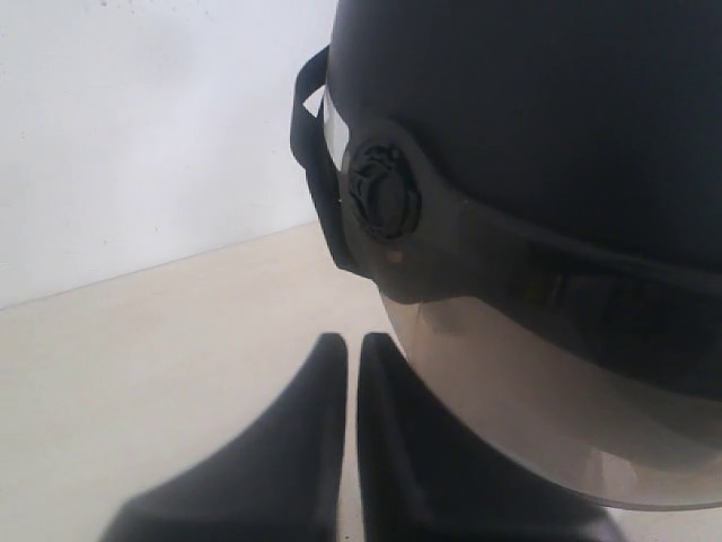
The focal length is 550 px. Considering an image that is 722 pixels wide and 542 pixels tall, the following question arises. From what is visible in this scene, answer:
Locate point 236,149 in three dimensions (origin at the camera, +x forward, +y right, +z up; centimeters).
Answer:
(56.4, -12.4, 9.8)

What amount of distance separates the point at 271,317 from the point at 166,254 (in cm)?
14.7

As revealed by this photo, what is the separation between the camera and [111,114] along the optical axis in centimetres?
49.1

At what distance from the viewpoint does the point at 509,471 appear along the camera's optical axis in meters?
0.07

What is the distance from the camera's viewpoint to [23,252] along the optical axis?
516 millimetres

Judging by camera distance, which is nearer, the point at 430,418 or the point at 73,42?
the point at 430,418

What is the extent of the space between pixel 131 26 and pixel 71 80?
2.62 inches

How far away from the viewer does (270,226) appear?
631 millimetres

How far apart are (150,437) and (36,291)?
0.735 feet

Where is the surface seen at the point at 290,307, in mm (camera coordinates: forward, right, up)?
(538, -66, -60)

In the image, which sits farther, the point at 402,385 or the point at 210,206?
the point at 210,206

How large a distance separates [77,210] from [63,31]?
15.9 cm

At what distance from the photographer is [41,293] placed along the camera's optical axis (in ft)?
1.80

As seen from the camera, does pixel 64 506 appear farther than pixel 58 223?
No

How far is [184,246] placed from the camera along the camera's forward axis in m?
0.59

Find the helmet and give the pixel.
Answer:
(542,123)

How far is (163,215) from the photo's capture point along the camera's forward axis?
56.3cm

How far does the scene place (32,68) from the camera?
44.5cm
